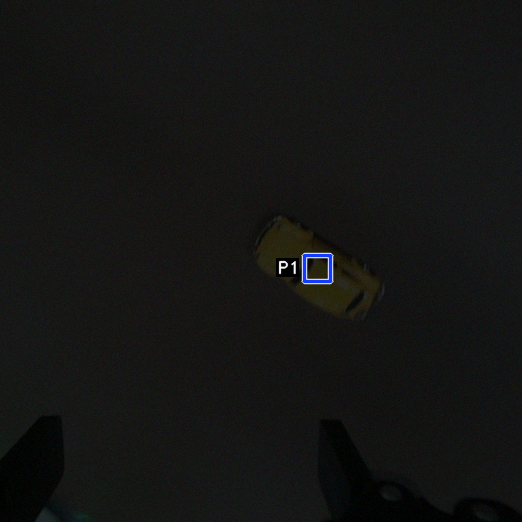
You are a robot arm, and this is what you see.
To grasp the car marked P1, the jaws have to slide right.
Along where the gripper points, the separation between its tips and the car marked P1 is 178 mm.
